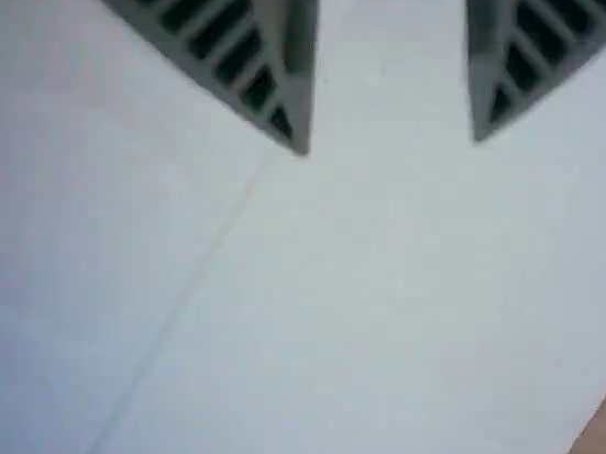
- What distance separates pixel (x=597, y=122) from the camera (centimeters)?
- 26.4 centimeters
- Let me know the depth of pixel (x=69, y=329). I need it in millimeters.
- 255 millimeters
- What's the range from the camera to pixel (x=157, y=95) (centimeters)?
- 27.1 centimeters
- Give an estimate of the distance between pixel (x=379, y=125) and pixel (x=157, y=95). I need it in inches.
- 4.8 inches
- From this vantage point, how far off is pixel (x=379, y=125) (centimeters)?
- 26.9 centimeters
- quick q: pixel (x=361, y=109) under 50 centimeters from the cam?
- Yep
